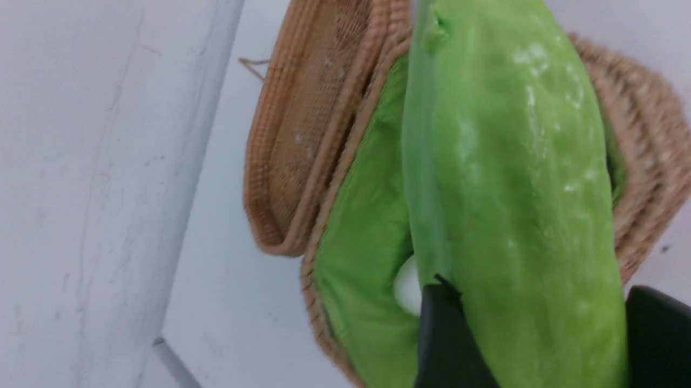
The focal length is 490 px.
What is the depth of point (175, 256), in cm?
69.6
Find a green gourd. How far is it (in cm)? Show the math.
Pixel: (507, 192)
Endpoints: (407, 206), (609, 183)
Size in the image = sqrt((609 - 407)**2 + (206 - 183)**2) = 203 px
Real size ~ 4.1 cm
Depth = focal length * real size / size in the image = 490 * 4.1 / 203 = 9.9 cm
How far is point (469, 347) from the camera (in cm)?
8.5
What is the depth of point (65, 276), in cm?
59.9
